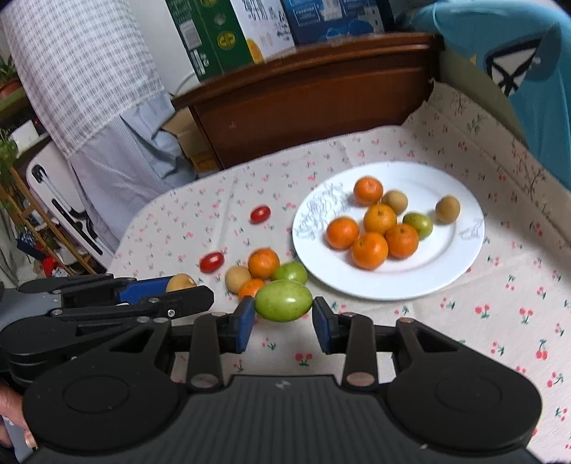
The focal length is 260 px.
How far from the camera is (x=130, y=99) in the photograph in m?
0.54

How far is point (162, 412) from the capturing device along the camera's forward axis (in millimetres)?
43

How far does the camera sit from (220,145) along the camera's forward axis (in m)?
0.51

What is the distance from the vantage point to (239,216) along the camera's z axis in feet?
1.19

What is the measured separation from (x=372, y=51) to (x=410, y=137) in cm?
15.4

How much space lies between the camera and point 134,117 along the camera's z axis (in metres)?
0.56

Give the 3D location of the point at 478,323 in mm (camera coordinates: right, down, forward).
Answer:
(155, 66, 160)

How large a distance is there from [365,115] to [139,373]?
47.9cm

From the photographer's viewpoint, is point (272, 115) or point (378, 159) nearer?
point (378, 159)

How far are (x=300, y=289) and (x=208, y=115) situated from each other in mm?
434

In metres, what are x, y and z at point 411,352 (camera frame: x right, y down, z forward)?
(0.037, 0.033, 0.065)

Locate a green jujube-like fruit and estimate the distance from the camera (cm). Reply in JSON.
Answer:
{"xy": [284, 301], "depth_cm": 14.1}

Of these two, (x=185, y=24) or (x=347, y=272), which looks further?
(x=185, y=24)

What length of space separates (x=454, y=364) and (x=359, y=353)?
28mm

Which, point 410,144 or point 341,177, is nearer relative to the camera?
point 341,177

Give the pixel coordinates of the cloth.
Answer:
(464, 339)

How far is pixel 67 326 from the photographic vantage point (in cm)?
9.0

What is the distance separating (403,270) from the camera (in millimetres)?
216

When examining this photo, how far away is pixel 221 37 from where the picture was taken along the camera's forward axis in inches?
13.23
